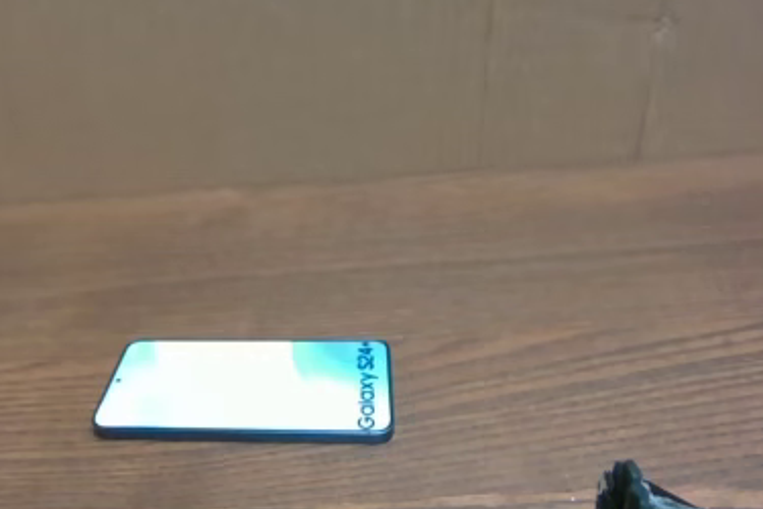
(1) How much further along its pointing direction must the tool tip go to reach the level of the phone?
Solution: roughly 23.2 cm
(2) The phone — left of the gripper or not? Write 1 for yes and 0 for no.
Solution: 1
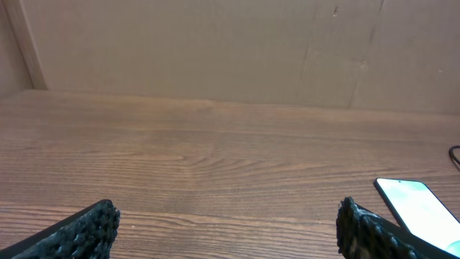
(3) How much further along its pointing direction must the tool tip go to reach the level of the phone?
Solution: roughly 15.6 cm
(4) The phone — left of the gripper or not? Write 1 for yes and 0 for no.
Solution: 0
